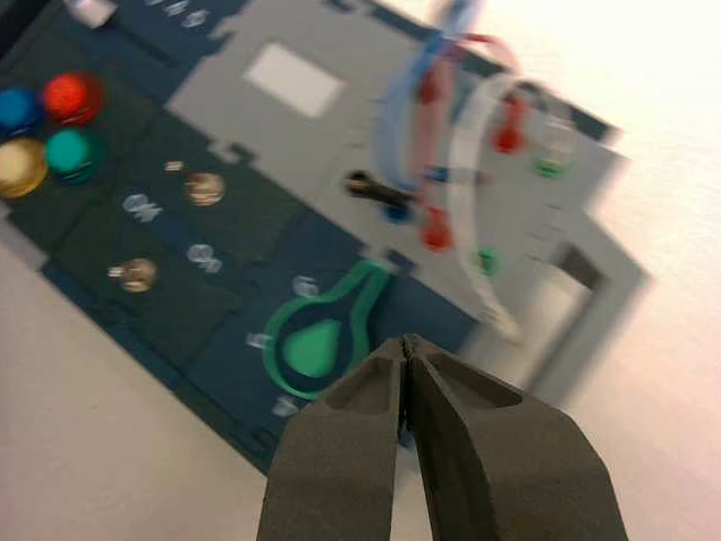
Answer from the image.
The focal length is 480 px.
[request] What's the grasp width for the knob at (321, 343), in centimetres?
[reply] 2.3 centimetres
